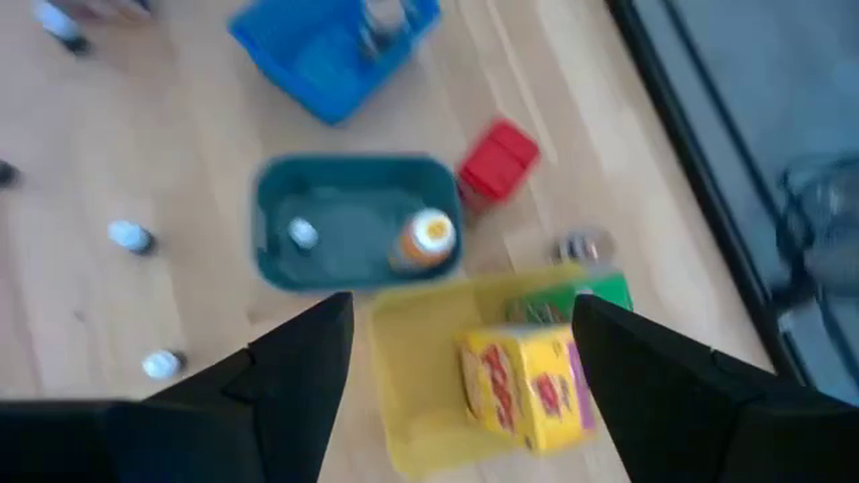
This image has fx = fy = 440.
<question>Report the horizontal and vertical correction that brings the gripper in line with the yellow tray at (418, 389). In cm, please.</question>
<answer>left by 1.9, then down by 18.9</answer>
<question>Where do I need to move, side to side and up and down, to be pointing at the yellow box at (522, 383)? In cm, please.</question>
<answer>right by 4.7, then down by 11.8</answer>
<question>Along the approach vector, what's the offset from the TCP to the yellow tray? In cm, please. Number only.</question>
<answer>20.2</answer>
<question>Distance the end effector must still advance to come level with the orange-capped bottle at (428, 240)? In cm, please. Number only.</question>
<answer>17.9</answer>
<question>Need the left-right offset of the orange-capped bottle at (428, 240) wrt the fingertips. In cm, please.</question>
<answer>left by 1.0</answer>
<question>lateral delta fingertips to the small bottle at (302, 235)
In cm, please.</question>
<answer>left by 10.5</answer>
<question>Find the depth of the yellow box. In cm, please. Number only.</question>
<answer>26.4</answer>
